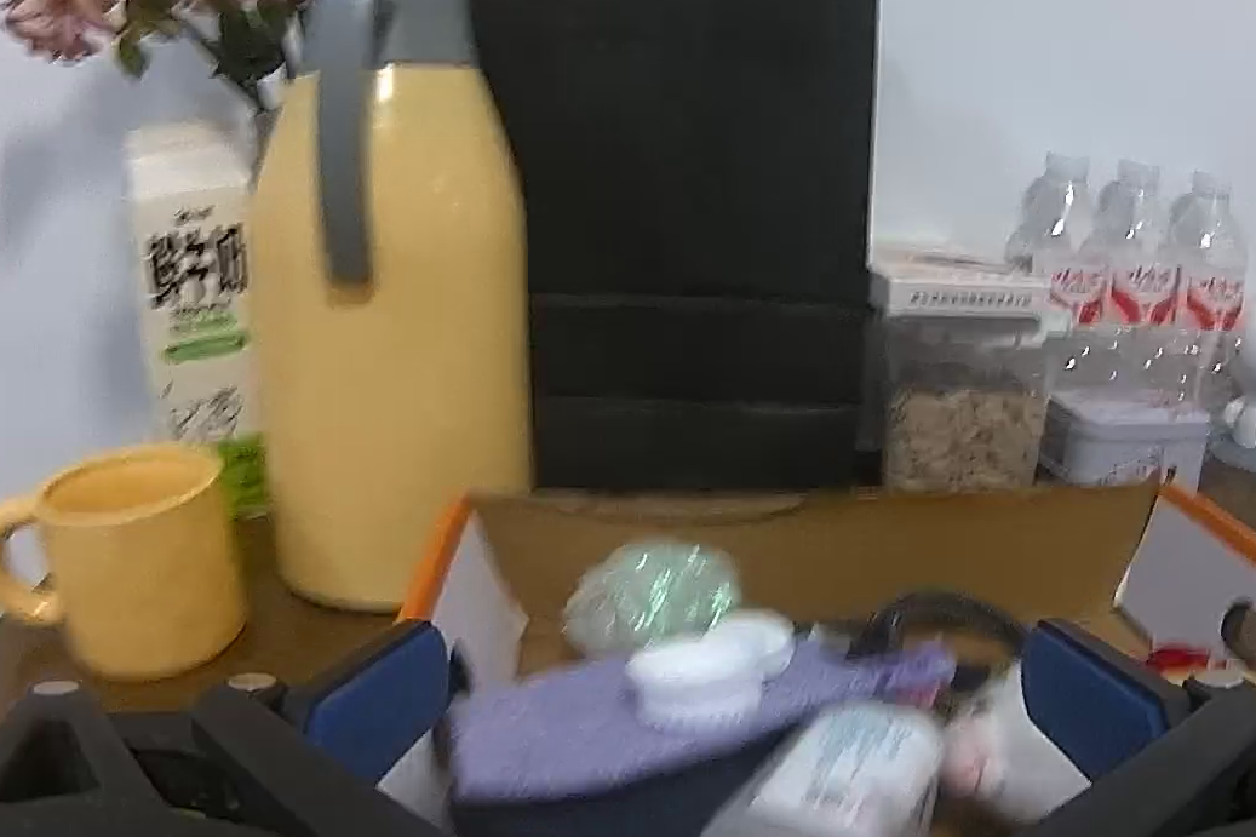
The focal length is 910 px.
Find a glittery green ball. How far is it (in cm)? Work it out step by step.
Pixel: (649, 586)
Edges: (562, 614), (737, 571)
Span in the image = √((737 − 562)² + (614 − 571)²) = 180 px
True span ≈ 7.0 cm
Depth = focal length × true span ÷ span in the image = 910 × 7.0 ÷ 180 = 35.4 cm
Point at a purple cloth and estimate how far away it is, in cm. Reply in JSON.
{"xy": [571, 734], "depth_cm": 24.1}
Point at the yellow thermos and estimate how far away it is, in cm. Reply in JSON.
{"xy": [390, 347], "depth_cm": 36.8}
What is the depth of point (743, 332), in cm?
52.3
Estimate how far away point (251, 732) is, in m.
0.08
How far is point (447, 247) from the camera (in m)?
0.37
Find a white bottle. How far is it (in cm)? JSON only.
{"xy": [839, 786], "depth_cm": 20.4}
